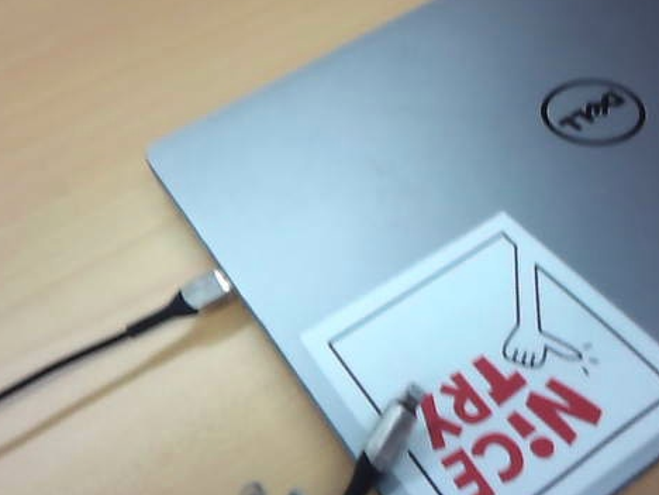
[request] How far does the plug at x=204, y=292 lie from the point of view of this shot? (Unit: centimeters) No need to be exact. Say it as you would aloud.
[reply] twenty-five centimetres
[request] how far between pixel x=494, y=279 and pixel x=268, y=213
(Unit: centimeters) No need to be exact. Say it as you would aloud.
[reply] nine centimetres
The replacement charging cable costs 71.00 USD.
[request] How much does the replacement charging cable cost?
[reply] The replacement charging cable costs 71.00 USD.
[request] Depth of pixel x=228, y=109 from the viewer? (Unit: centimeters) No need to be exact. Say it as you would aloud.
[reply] thirty centimetres
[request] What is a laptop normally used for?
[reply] Computing tasks like work and browsing
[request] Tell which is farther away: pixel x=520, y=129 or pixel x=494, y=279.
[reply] pixel x=520, y=129
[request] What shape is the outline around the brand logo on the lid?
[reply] The outline around the logo is round, like a circle or slight oval.
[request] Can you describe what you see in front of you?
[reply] A closed silver Dell laptop with a white sticker on its lid lies on a light wooden surface, with a black cable at its side and another metal-tipped connector over the sticker.
